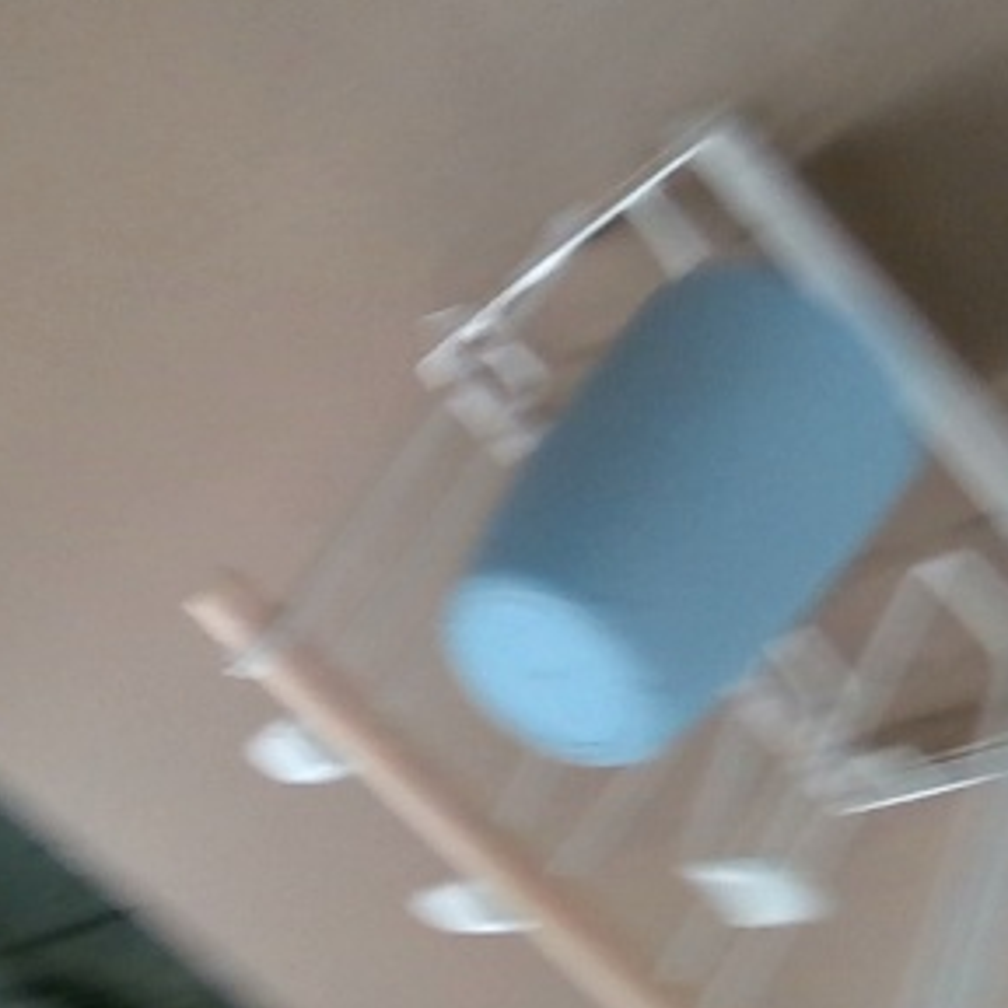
**Question:** To back away from the cup, should the gripper move toward the left or right side of the image?
**Answer:** left

**Question:** For an observer opposite the camera and looking at it, does the cup appear to the right of the dowel?
**Answer:** no

**Question:** With a gradient filter shading the upper part of the frame, which of the cup or the dowel receives heavier shading?
**Answer:** the cup

